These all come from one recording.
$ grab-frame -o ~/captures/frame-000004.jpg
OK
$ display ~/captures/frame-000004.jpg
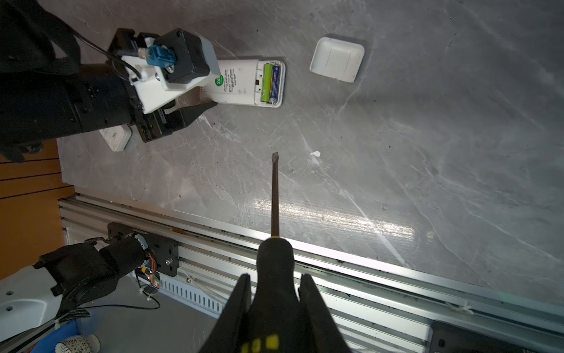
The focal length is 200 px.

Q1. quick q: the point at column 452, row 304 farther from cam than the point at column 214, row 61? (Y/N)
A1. Y

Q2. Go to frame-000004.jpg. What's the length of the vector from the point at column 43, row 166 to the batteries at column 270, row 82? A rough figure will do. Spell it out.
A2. Sixty-three centimetres

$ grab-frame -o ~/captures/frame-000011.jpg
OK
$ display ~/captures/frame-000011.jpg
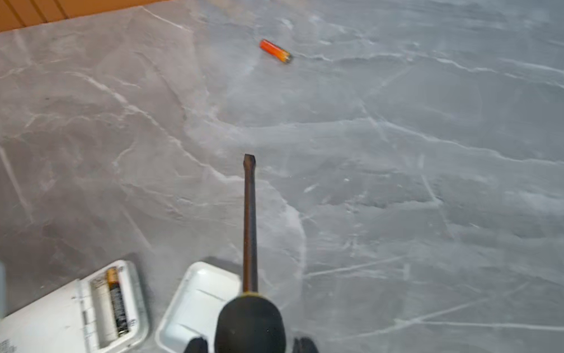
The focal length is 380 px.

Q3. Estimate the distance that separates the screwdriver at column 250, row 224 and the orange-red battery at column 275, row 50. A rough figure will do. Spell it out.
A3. Twenty-eight centimetres

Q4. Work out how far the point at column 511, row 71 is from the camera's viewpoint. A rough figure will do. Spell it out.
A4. Thirty-three centimetres

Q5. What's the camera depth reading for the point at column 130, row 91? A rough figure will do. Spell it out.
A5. Forty centimetres

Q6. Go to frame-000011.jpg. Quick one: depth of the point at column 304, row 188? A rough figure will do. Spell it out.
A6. Thirty centimetres

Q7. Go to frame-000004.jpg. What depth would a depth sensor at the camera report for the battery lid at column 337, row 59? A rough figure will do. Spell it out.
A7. Twenty-three centimetres

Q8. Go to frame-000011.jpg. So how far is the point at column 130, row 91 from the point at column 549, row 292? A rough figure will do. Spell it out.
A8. Thirty-nine centimetres

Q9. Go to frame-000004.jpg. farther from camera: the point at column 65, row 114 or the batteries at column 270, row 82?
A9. The batteries at column 270, row 82

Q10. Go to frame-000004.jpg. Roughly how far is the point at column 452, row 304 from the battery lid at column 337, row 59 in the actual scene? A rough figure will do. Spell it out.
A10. Thirty-one centimetres

